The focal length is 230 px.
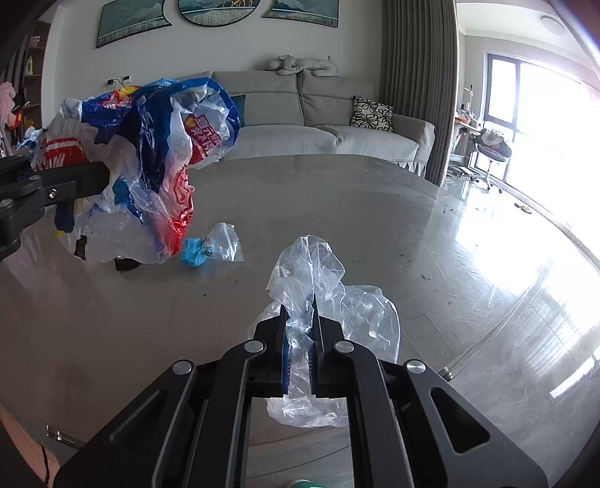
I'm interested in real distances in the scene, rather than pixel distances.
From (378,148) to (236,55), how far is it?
1.473 metres

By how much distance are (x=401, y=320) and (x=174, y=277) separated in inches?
9.52

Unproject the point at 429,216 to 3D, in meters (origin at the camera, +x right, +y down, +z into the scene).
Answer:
(0.243, -0.056, 0.381)

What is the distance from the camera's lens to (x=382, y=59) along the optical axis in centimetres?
181.4

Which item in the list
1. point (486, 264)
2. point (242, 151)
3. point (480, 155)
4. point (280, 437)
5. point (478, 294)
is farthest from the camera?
point (480, 155)

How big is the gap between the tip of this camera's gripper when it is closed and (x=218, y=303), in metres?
0.113

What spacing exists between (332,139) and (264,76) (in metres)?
0.907

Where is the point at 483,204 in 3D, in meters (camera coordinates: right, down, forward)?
(1.831, -0.414, 1.716)

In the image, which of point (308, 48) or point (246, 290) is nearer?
point (246, 290)

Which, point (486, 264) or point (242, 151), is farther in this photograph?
point (242, 151)

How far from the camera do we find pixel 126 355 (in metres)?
0.143

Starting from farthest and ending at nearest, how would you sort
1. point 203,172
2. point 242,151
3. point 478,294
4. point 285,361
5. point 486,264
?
point 242,151
point 203,172
point 486,264
point 478,294
point 285,361

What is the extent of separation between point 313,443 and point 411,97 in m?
2.511

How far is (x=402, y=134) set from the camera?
5.483 feet

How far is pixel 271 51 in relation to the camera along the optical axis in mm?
1518

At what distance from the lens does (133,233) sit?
0.281 ft

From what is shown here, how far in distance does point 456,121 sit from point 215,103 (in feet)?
10.195

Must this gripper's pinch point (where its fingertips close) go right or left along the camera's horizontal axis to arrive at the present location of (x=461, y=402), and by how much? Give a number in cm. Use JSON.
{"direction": "right", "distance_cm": 4.6}

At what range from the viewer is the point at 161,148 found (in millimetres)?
82

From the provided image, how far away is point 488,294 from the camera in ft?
0.715

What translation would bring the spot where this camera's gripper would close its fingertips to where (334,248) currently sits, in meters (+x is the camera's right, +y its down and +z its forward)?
(0.043, -0.034, 0.158)

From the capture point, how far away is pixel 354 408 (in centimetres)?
4.9

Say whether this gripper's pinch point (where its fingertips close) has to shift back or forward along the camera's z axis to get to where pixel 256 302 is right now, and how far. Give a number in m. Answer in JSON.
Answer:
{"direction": "forward", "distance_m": 0.082}

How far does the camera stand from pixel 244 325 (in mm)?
189

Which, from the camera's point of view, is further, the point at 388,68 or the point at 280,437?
the point at 388,68

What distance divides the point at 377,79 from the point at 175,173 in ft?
9.104

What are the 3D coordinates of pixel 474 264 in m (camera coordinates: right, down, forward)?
(0.258, 0.027, 0.267)
